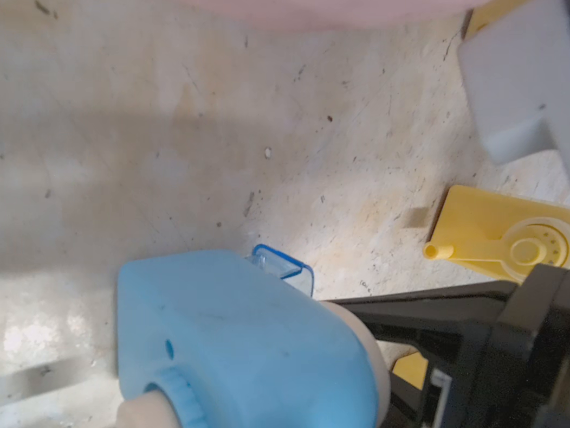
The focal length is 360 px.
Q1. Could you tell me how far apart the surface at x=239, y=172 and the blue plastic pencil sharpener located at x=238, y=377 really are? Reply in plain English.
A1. My estimate is 84 mm.

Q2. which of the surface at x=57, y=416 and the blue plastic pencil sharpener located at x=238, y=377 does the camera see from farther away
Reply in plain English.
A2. The surface at x=57, y=416 is further away.

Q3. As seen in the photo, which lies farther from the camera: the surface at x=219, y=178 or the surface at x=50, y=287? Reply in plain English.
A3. The surface at x=219, y=178 is further away.

